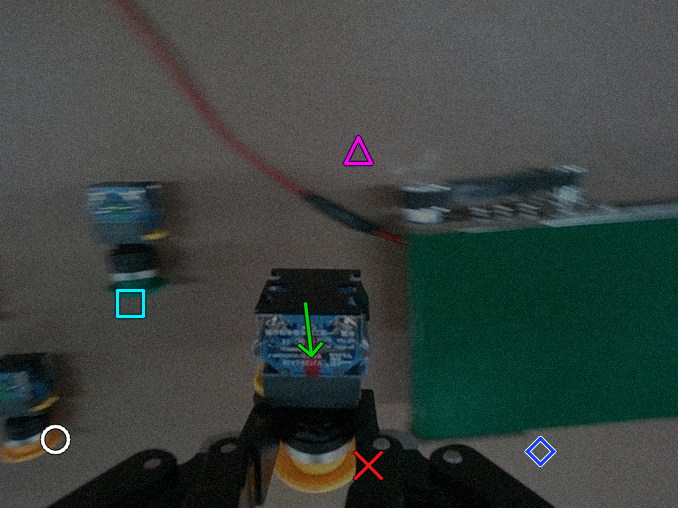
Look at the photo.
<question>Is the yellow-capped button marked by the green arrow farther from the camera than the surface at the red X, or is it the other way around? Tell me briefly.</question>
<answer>The yellow-capped button marked by the green arrow, by depth.</answer>
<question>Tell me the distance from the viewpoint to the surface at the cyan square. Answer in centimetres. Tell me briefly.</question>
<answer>Somewhere near 32.0 centimetres.</answer>
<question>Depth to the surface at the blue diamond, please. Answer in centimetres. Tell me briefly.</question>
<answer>Roughly 38.3 centimetres.</answer>
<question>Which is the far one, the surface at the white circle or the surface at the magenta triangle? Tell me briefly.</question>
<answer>That would be the surface at the white circle.</answer>
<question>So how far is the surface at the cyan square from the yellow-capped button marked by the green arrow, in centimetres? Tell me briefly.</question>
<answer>About 24.5 centimetres apart.</answer>
